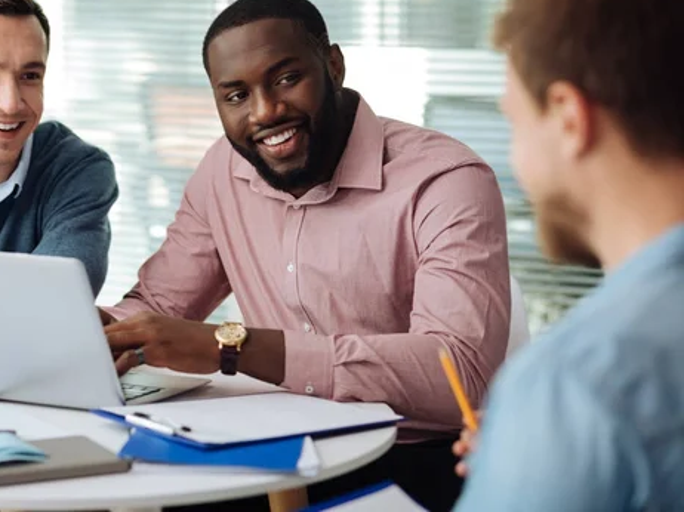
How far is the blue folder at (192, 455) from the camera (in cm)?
245.2
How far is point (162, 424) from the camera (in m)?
2.521
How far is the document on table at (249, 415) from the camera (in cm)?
261.7
